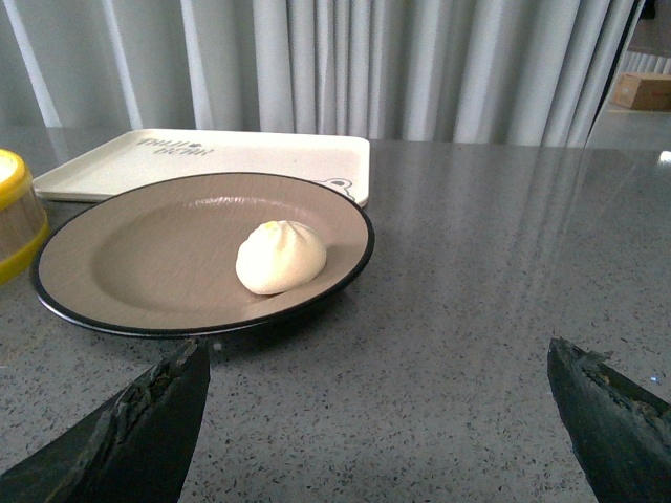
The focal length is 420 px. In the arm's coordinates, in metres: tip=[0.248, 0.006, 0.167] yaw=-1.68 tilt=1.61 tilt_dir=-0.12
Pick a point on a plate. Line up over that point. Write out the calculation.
Plate: at (141, 266)
Spot straight below the gripper: below the picture
Error right in the picture ≈ -0.150 m
Error up in the picture ≈ 0.185 m
Picture right, in the arm's axes = (cos(yaw), sin(yaw)) = (cos(-1.68), sin(-1.68)) = (-0.109, -0.994)
Picture up, in the arm's axes = (-sin(yaw), cos(yaw)) = (0.994, -0.109)
Move = error right × picture right + error up × picture up = -0.150 × (-0.109, -0.994) + 0.185 × (0.994, -0.109) = (0.200, 0.129) m
New position = tip + move = (0.248, 0.006) + (0.200, 0.129) = (0.448, 0.135) m
Length of the move = √(0.200² + 0.129²) = 0.238 m
Lined up before the move (within 0.02 m)? 0.238 ≥ 0.02, so no
